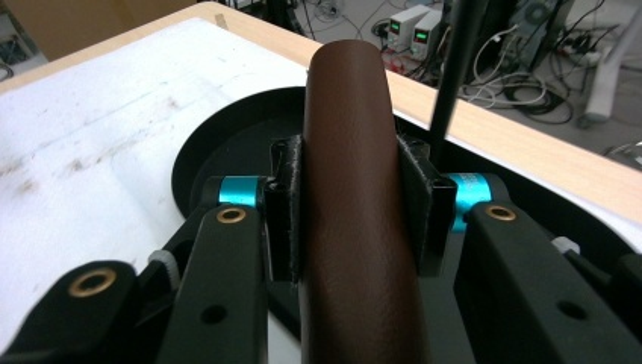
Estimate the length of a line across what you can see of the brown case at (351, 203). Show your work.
Real span ≈ 2.6 cm
Edges: (306, 207), (400, 200)
Span in the image = √((400 − 306)² + (207 − 200)²) = 94 px
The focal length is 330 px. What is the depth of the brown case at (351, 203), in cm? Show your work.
Depth = focal length × real span ÷ span in the image = 330 × 2.6 ÷ 94 = 9.1 cm
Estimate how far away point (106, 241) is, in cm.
22.3
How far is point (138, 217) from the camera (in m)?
0.23
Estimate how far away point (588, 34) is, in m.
1.42
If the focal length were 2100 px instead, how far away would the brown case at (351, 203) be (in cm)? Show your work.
Depth = focal length × real span ÷ span in the image = 2100 × 2.6 ÷ 94 = 58.1 cm
